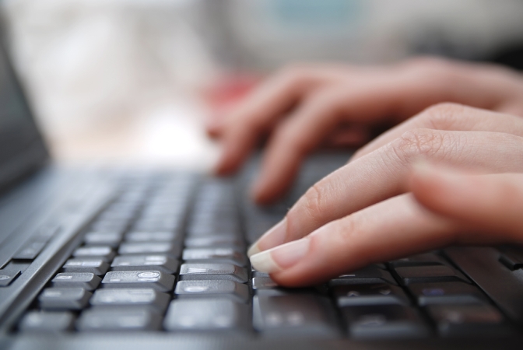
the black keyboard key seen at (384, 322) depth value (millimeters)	126
